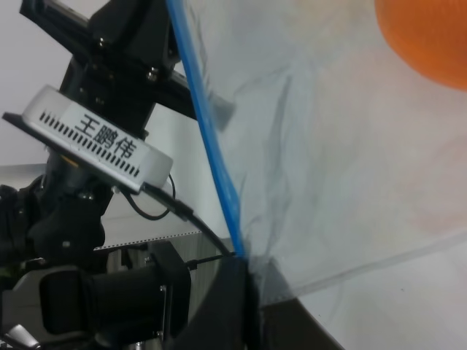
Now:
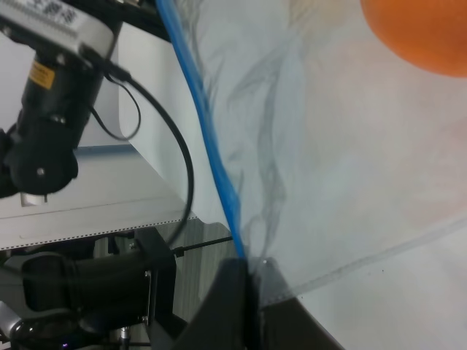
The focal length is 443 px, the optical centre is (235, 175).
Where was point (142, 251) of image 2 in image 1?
[157, 265]
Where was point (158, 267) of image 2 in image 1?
[173, 281]
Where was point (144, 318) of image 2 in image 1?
[159, 333]
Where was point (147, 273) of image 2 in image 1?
[162, 288]
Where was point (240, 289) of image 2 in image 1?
on the gripper
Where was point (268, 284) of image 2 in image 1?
on the gripper
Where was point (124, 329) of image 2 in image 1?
[139, 343]
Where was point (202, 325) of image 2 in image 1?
on the gripper
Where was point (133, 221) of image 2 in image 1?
[147, 234]
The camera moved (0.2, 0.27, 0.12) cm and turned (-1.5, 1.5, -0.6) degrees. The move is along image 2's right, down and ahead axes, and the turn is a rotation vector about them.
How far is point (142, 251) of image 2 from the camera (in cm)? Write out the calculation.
In image 1: (157, 265)
Lens distortion: small
Corrected for the turn = (157, 265) rotated by (1.5, -1.5, 0.6) degrees = (145, 253)
Parallax in x = 145 − 142 = 3 px, too small to triangulate
Depth ≈ 56.8 cm
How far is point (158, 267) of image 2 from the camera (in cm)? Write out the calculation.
In image 1: (173, 281)
Lens distortion: small
Corrected for the turn = (173, 281) rotated by (1.5, -1.5, 0.6) degrees = (160, 269)
Parallax in x = 160 − 158 = 2 px, too small to triangulate
Depth ≈ 53.6 cm
